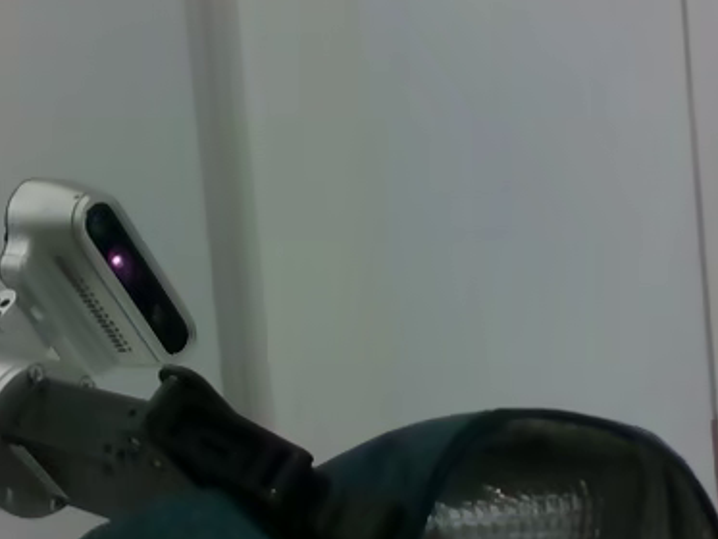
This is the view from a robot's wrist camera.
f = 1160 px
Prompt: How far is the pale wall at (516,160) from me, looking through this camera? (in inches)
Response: Roughly 29.9 in.

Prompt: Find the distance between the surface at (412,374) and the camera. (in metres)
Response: Roughly 0.935 m.

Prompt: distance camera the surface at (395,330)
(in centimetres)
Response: Roughly 95.8 cm.

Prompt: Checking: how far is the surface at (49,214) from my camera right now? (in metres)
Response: Roughly 0.454 m.

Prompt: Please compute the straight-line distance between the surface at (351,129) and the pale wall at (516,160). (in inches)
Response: Roughly 10.8 in.

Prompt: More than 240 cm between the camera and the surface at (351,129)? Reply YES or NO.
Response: NO.

